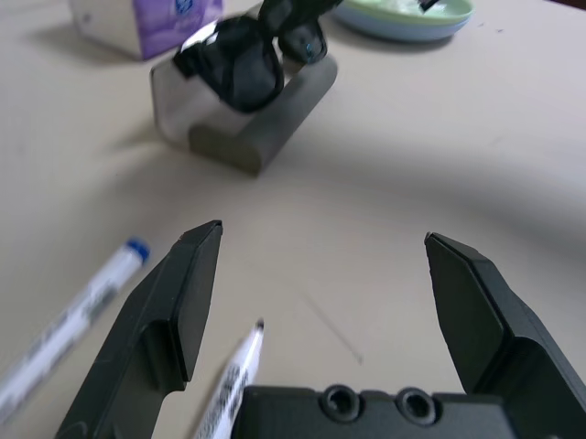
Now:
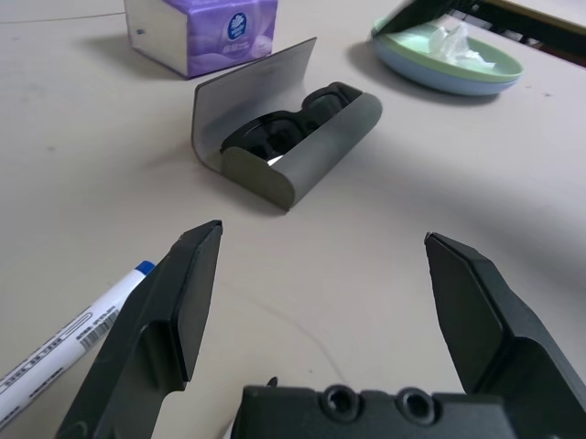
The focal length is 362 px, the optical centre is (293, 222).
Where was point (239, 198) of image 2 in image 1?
[210, 170]
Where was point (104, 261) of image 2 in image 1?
[94, 245]
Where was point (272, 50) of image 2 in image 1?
[224, 18]
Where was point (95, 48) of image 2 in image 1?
[45, 40]
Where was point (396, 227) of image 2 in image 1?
[361, 177]
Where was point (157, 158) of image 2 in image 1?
[127, 143]
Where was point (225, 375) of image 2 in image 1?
[219, 326]
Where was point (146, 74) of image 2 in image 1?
[101, 61]
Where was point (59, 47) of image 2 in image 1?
[5, 42]
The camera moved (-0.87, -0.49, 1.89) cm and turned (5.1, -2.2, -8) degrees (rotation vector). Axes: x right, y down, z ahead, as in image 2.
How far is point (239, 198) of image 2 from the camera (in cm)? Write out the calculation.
Same point in image 1: (210, 170)
Lens distortion: small
With the camera's turn undone = (210, 170) rotated by (-5.1, 2.2, 8) degrees = (231, 193)
Disparity in x = 231 - 239 = -8 px, too small to triangulate
Depth ~ 24.5 cm
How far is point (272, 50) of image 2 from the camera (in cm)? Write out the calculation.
Same point in image 1: (224, 18)
Lens distortion: small
With the camera's turn undone = (224, 18) rotated by (-5.1, 2.2, 8) degrees = (266, 53)
Disparity in x = 266 - 272 = -6 px, too small to triangulate
Depth ~ 42.5 cm
